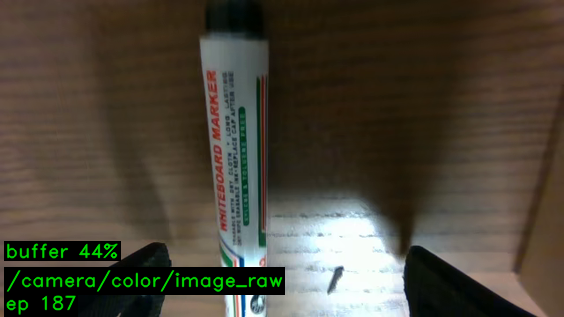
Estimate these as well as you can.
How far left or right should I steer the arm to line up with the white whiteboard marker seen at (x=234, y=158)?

11 millimeters to the left

